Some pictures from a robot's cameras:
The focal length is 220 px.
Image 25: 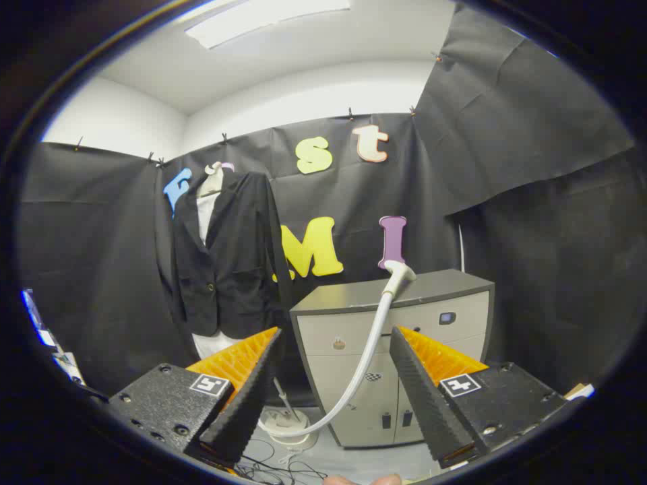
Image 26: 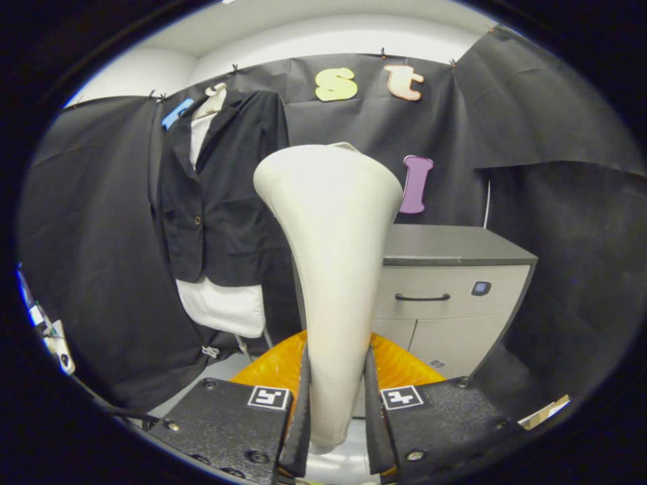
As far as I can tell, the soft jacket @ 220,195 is 48.3cm from the camera.
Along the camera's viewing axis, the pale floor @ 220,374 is 102.0cm out.
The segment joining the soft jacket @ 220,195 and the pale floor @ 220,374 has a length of 129.2cm.
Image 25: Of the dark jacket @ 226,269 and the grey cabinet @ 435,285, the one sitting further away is the dark jacket.
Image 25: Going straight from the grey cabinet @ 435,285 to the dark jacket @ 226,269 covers 62.6cm.
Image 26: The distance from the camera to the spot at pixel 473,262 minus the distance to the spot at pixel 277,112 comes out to -14.3cm.
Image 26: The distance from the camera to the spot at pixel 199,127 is 46.4cm.
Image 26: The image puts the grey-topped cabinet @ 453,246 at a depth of 42.4cm.
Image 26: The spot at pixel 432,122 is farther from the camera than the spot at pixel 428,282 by 35.5cm.
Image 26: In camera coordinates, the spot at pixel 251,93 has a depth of 45.4cm.
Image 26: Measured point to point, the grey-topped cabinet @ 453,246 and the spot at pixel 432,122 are 72.3cm apart.
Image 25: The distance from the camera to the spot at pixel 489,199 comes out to 57.2cm.
